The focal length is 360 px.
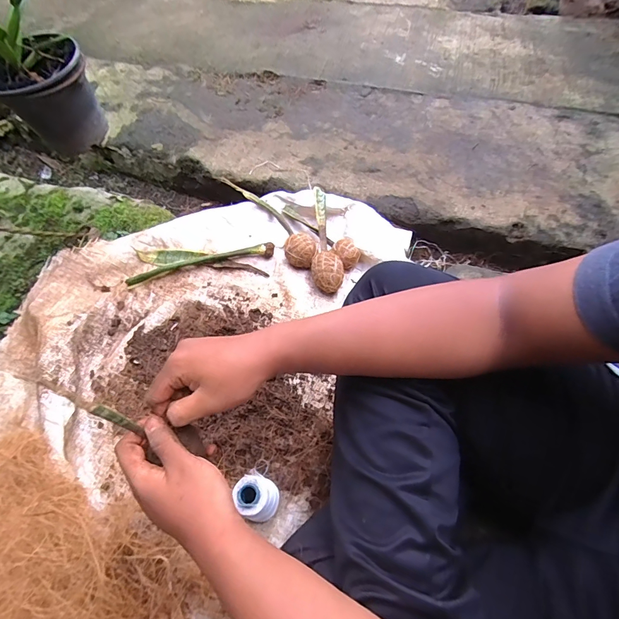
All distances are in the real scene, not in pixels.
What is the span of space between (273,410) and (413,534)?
0.299 m

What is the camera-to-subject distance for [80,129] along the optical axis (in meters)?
0.634

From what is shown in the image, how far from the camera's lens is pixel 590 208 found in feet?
2.580

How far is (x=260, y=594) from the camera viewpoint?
29.0 cm

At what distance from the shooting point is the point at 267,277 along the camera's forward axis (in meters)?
0.742

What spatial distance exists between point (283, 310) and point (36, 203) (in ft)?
2.234

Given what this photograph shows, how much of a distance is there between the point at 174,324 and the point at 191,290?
82 millimetres

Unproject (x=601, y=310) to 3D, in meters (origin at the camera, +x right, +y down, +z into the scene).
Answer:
(0.220, 0.001, 0.272)

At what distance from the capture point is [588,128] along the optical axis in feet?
2.988

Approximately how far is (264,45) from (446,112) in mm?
667

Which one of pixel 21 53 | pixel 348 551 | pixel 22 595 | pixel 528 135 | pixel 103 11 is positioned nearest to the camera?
pixel 348 551

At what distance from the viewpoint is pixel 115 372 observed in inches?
25.30

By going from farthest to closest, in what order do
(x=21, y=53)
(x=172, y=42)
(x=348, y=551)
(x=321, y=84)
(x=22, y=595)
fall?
(x=172, y=42) > (x=321, y=84) > (x=21, y=53) > (x=22, y=595) > (x=348, y=551)

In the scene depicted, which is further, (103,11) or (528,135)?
(103,11)

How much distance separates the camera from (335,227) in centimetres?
81.6

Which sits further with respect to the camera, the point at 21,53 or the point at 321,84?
the point at 321,84

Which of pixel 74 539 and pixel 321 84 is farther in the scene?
pixel 321 84

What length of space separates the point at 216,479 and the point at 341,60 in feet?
4.023

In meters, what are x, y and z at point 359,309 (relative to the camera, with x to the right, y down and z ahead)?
(0.052, 0.000, 0.376)

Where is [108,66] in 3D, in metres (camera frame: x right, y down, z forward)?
(-0.645, -0.783, 1.158)

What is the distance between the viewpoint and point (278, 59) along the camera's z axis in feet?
3.710

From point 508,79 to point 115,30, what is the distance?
1334mm

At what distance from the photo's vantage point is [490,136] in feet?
2.959
